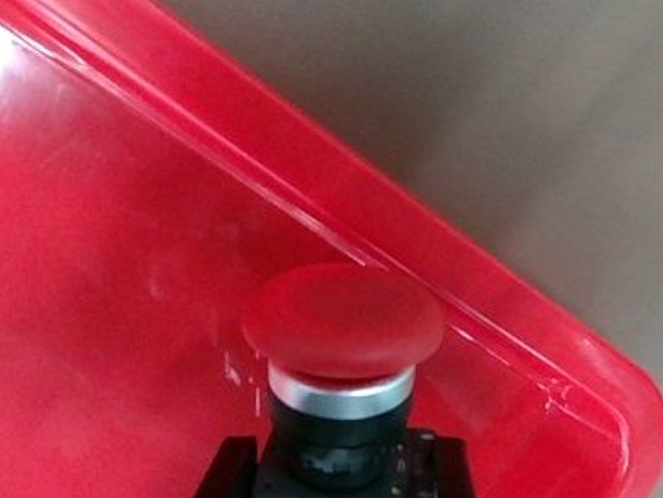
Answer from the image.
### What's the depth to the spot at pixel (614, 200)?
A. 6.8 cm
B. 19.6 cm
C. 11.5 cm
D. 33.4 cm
B

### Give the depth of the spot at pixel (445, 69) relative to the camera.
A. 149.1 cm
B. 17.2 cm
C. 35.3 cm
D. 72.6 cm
B

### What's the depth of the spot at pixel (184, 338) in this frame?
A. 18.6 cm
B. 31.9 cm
A

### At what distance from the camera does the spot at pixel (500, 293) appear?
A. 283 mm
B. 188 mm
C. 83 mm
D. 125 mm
B

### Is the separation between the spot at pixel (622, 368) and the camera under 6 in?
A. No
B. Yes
A

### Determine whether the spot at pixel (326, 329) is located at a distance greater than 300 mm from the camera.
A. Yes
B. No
B

